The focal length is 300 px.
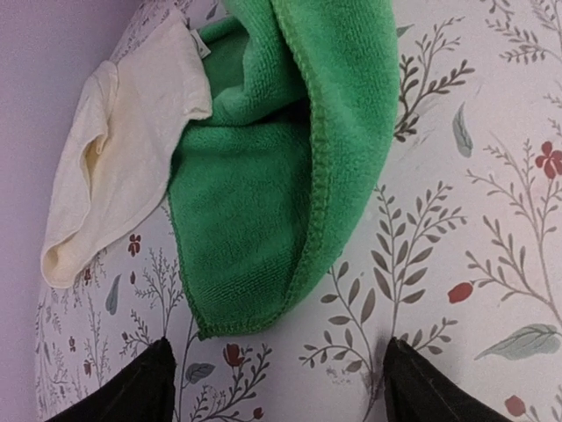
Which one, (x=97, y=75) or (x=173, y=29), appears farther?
(x=97, y=75)

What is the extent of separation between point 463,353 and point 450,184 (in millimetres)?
62

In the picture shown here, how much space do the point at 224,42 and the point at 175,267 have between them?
16.3cm

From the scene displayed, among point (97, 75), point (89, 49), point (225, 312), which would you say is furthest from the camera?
point (89, 49)

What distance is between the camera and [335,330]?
109 millimetres

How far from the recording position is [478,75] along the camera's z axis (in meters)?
0.102

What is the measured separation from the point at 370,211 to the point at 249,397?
0.099 m

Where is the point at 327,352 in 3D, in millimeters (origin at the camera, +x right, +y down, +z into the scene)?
(19, 57, 108)

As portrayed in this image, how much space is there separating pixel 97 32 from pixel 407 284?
1.728 feet

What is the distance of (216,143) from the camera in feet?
0.511

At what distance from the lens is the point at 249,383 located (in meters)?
0.120

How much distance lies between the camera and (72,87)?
34.6cm

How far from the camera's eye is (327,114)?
96mm

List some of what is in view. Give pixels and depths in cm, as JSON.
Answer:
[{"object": "cream towel", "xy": [123, 149], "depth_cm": 23.2}]

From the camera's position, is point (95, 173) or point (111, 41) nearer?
point (95, 173)

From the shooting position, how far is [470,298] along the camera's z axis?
8.7cm

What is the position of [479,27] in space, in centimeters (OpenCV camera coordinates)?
(9.8, -8.7, 10.5)

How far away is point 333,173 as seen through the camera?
0.101 m
